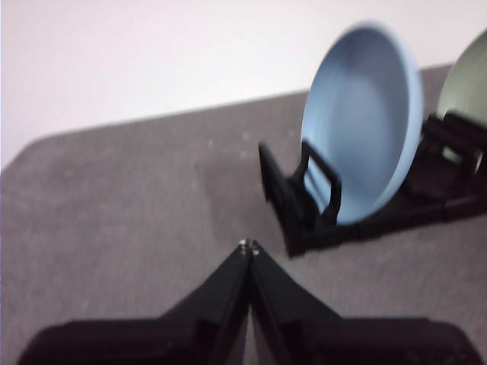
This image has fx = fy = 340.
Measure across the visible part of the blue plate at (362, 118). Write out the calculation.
True size ≈ 18.3 cm
Opposite edges: (343, 224), (379, 27)
Apparent size = √((379 − 343)² + (224 − 27)²) = 200 px
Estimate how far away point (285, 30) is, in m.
0.741
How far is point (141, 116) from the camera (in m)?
0.765
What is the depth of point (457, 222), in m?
0.363
